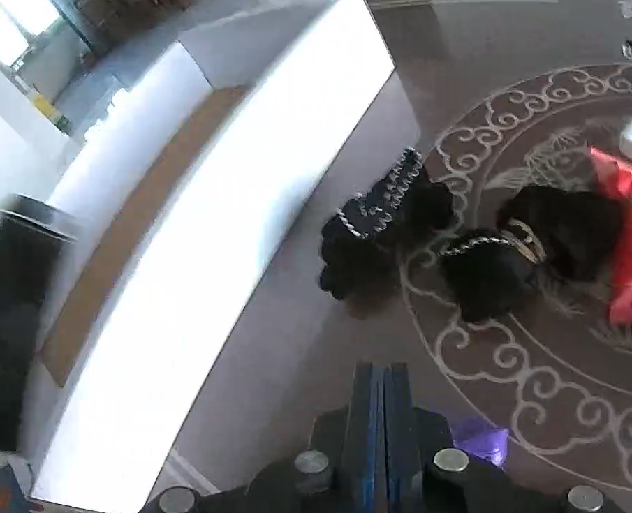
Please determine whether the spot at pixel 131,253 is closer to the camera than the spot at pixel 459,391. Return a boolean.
False
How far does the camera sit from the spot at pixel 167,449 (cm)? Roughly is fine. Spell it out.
Twenty-eight centimetres.
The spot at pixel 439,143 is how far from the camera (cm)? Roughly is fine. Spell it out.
Thirty-three centimetres.
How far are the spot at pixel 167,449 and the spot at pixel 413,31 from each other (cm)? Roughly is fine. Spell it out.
Forty-nine centimetres.
